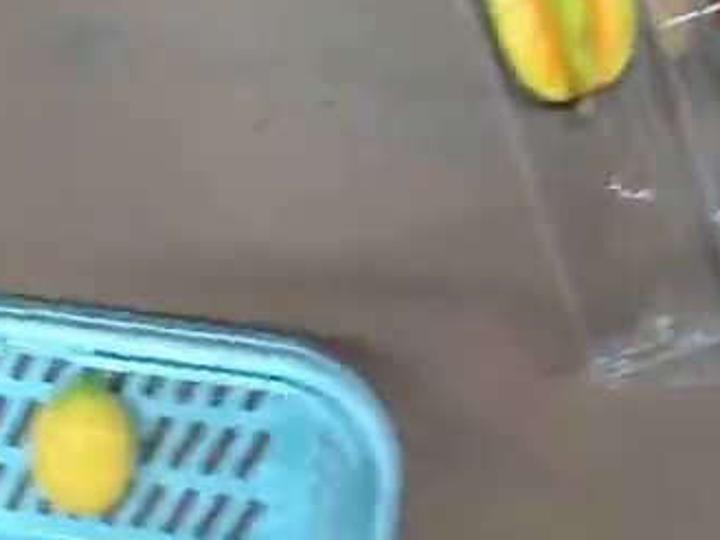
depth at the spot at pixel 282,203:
0.521 meters
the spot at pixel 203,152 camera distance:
0.516 meters
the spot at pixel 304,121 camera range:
0.514 meters
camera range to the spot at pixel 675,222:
0.525 meters
